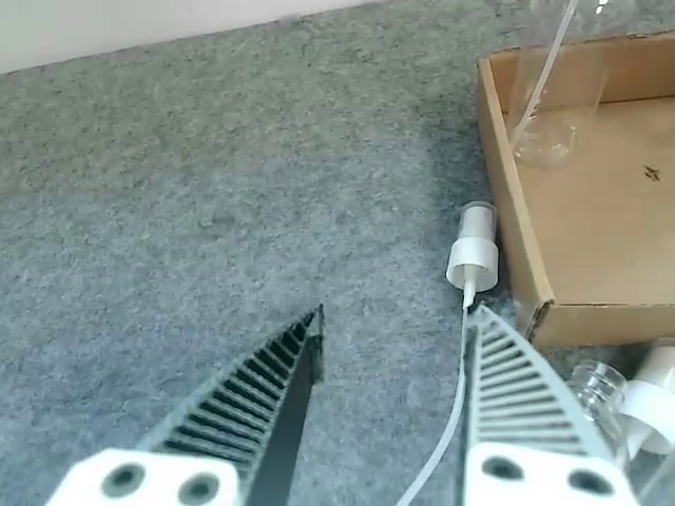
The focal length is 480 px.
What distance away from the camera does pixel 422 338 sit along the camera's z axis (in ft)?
0.717

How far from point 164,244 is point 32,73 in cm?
24.1

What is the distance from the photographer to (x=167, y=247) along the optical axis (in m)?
0.272

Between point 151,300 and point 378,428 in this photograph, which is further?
point 151,300

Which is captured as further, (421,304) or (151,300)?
(151,300)

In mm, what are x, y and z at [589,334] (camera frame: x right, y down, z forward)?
(103, 34, 195)

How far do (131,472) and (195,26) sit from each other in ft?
1.266

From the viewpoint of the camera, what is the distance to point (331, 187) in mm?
278

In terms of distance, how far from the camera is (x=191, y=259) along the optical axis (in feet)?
0.866

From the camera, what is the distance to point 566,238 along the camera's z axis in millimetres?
234

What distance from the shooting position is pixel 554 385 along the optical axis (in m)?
0.094

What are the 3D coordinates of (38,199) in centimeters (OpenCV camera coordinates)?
(-19.3, -3.4, 31.0)

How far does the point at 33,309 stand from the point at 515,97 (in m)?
0.290

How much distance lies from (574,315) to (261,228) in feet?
0.535

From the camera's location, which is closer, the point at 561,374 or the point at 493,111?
the point at 561,374

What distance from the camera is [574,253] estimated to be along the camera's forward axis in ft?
0.753

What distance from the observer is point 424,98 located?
12.04 inches

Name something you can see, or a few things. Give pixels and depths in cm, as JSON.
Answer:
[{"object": "cardboard box", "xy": [510, 211], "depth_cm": 20.8}]
